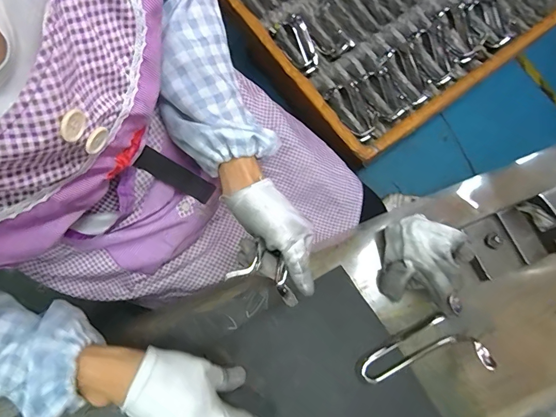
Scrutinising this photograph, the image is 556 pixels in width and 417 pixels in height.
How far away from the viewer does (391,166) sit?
1332mm

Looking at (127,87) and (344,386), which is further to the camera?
(344,386)

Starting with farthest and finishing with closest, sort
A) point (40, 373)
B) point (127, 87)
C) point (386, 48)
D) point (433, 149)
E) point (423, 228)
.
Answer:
point (433, 149)
point (386, 48)
point (423, 228)
point (40, 373)
point (127, 87)

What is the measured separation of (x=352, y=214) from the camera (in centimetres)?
60.4

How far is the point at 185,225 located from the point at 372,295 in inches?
8.95

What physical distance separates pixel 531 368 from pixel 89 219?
49.7cm

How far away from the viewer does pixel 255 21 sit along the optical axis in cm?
77.0

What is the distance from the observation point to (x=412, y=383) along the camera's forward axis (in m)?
0.41

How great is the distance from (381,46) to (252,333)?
622 mm

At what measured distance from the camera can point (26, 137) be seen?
0.660 feet

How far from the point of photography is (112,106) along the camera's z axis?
0.854ft

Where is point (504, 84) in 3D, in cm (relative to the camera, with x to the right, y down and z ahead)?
(78.2, -43.0, 135.1)

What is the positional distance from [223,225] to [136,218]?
135 millimetres

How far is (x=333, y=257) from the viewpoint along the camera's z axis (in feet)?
1.47

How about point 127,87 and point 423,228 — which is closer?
point 127,87

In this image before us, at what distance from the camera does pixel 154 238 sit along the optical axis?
0.44m

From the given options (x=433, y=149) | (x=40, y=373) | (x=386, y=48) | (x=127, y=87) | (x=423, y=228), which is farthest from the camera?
(x=433, y=149)

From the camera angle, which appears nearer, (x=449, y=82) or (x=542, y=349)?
(x=542, y=349)

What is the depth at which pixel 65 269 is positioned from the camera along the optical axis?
17.44 inches

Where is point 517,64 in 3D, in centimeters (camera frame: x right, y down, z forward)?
(84.1, -50.5, 137.2)

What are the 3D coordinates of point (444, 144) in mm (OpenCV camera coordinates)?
(569, -218, 1329)

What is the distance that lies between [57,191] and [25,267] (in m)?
0.23

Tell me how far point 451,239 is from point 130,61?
326mm
